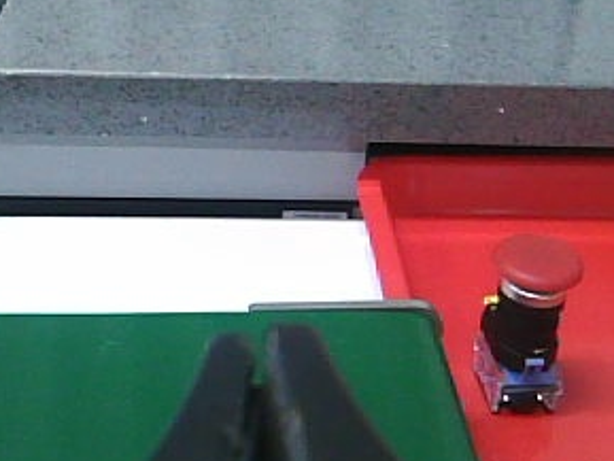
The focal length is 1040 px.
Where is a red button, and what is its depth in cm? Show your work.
Pixel: (532, 262)
Edges: (493, 256), (583, 271)
Apparent span = √((583 - 493)² + (271 - 256)²) = 91 px
Real span ≈ 3.8 cm
Depth = focal length · real span / apparent span = 1040 · 3.8 / 91 = 43.4 cm
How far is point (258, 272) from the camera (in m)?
0.57
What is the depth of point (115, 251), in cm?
57.9
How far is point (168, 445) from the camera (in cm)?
8.8
